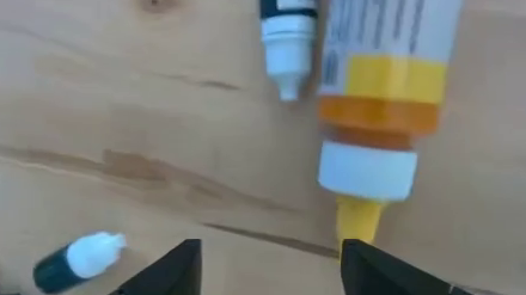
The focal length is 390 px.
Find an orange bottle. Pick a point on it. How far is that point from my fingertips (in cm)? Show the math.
Where the fingertips would meet: pixel (280, 260), depth ≈ 10.9 cm
Orange bottle: pixel (392, 20), depth ≈ 9.5 cm
Ahead = object depth - fingertip depth = 9.5 - 10.9 = -1.4 cm
Right of the fingertips ≈ 2.6 cm
Down from the fingertips ≈ -6.1 cm
Total distance = √(ahead² + right² + down²) = √((-1.4)² + 2.6² + (-6.1)²) = 6.8 cm
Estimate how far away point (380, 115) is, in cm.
10.2
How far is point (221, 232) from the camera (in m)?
0.161
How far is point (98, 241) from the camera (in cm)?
16.9
